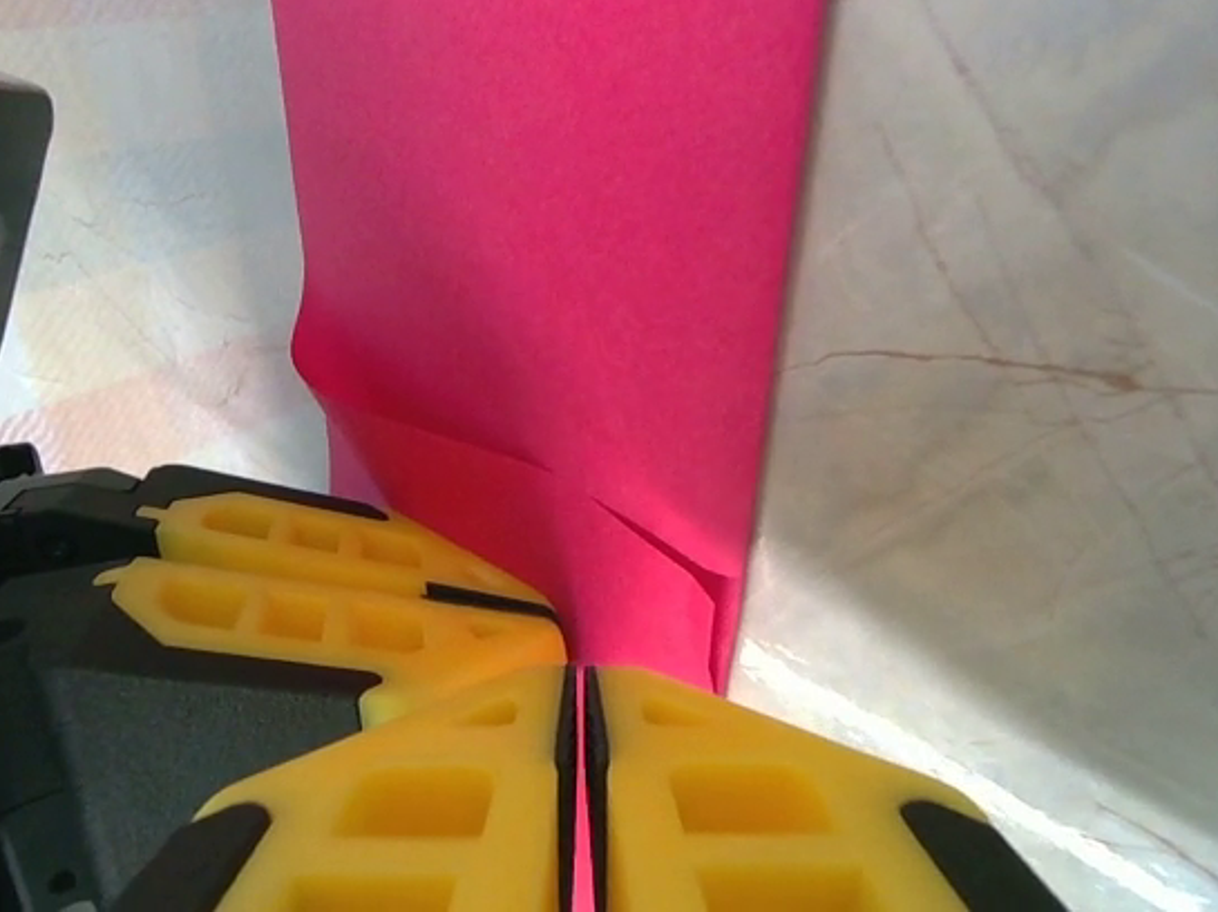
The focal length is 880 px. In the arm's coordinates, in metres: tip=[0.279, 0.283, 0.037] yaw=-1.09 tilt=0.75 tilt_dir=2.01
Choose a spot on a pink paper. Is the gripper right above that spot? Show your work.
Pink paper: pixel (548, 41)
Spot straight below the gripper: (722, 593)
Gap right in the image ≈ -0.028 m
Gap up in the image ≈ 0.064 m
Image right, in the arm's axes = (cos(yaw), sin(yaw)) = (cos(-1.09), sin(-1.09)) = (0.462, -0.887)
Image up, in the arm's axes = (-sin(yaw), cos(yaw)) = (0.887, 0.462)
Move = gap right × image right + gap up × image up = -0.028 × (0.462, -0.887) + 0.064 × (0.887, 0.462) = (0.044, 0.054) m
New position = tip + move = (0.279, 0.283) + (0.044, 0.054) = (0.323, 0.337) m
Distance to move = √(0.044² + 0.054²) = 0.070 m
Lined up (within 0.02 m)? 0.070 ≥ 0.02, so no
